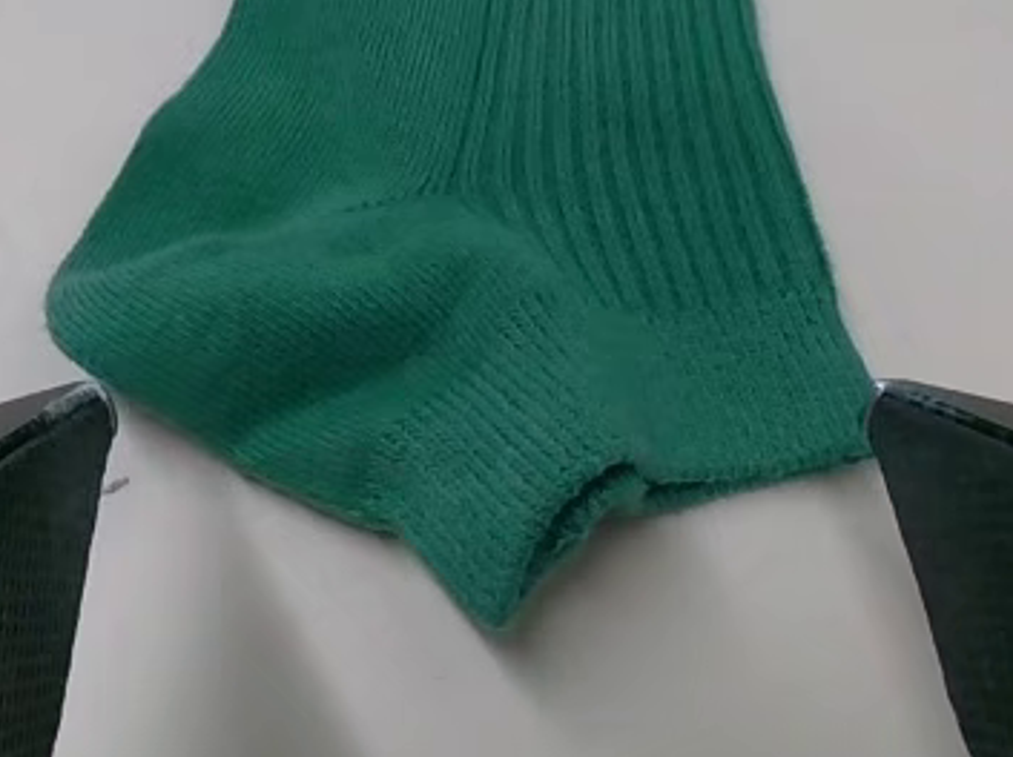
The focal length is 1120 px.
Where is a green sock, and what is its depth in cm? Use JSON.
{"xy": [457, 253], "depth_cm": 12.6}
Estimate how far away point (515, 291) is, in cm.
12.4
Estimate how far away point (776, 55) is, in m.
0.159
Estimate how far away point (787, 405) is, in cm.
12.7
